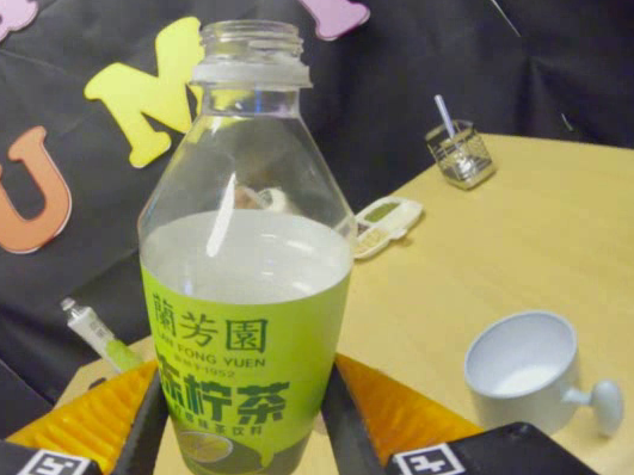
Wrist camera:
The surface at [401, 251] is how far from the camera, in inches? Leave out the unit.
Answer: 25.2
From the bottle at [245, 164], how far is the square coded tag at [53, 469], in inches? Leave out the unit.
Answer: 4.0
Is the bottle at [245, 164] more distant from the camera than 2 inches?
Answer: yes
